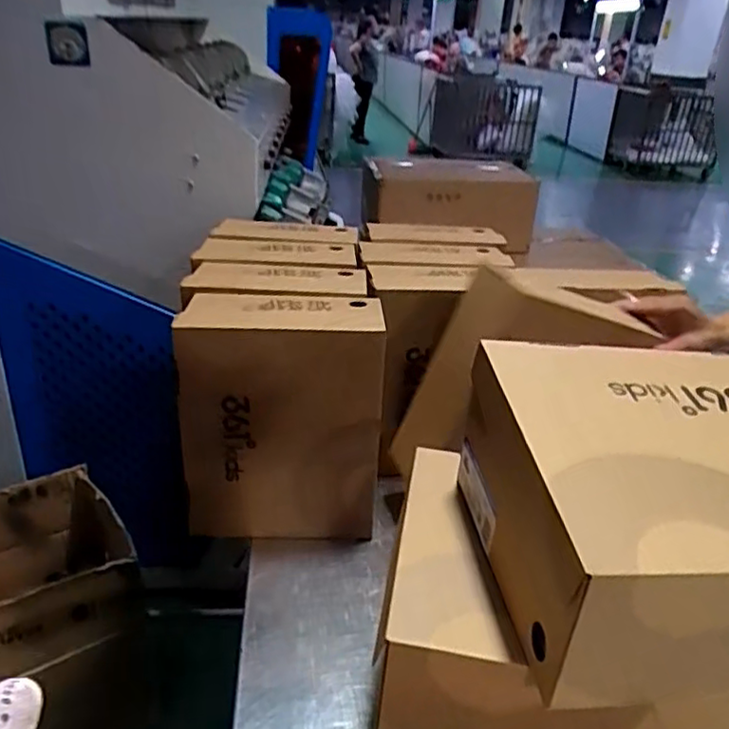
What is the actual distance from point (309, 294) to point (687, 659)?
585mm

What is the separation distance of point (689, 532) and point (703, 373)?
200 millimetres

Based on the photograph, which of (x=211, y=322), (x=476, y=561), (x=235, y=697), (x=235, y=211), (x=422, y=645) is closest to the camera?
(x=422, y=645)

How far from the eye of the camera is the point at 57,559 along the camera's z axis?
141.4 centimetres

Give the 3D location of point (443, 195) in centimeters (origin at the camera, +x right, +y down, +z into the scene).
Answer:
(32.0, -68.4, 262.3)

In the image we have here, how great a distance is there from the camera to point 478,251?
1099 millimetres

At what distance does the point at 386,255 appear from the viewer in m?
1.057

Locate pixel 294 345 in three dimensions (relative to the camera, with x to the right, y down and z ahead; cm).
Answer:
(-8.2, -2.3, 76.0)

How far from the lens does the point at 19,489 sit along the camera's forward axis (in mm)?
1330

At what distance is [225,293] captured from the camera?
2.787 ft

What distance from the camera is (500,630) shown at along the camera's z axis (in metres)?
0.485

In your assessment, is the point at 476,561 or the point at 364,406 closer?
the point at 476,561

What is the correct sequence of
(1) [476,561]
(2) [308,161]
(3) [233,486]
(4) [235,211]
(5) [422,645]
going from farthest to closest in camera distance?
1. (2) [308,161]
2. (4) [235,211]
3. (3) [233,486]
4. (1) [476,561]
5. (5) [422,645]

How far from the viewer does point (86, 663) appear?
117.8 centimetres

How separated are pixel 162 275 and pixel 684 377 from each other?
3.299 feet

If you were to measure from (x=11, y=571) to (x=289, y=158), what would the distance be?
1.290 metres

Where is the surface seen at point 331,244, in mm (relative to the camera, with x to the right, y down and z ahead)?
(-54, -197, 1063)

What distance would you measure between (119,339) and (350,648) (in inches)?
33.15

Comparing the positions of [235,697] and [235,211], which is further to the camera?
[235,211]

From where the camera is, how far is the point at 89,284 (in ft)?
4.132

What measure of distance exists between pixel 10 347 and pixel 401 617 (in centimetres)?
121.1

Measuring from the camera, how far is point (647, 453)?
1.552 ft

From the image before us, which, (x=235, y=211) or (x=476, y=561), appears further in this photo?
(x=235, y=211)
